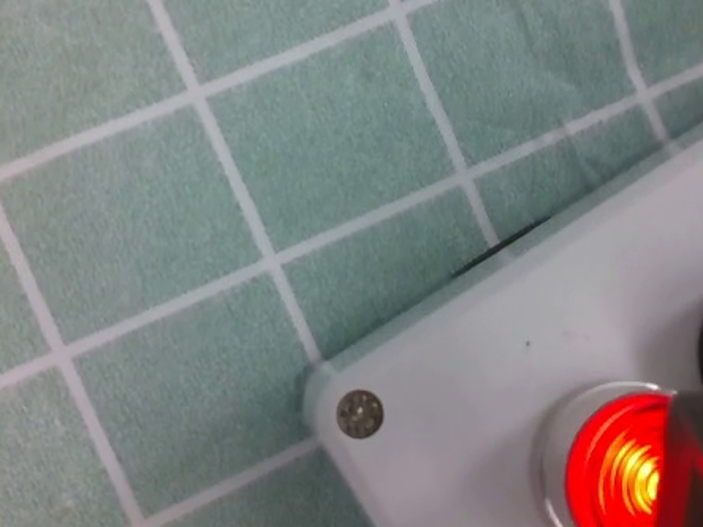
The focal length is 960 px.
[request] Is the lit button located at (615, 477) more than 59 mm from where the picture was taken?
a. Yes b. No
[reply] a
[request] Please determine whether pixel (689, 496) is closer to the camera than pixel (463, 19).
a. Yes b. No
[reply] a
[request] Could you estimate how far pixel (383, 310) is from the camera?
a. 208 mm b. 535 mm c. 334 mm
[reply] a
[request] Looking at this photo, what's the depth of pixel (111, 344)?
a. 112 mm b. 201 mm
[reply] b
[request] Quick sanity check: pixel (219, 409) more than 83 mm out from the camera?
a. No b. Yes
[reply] b
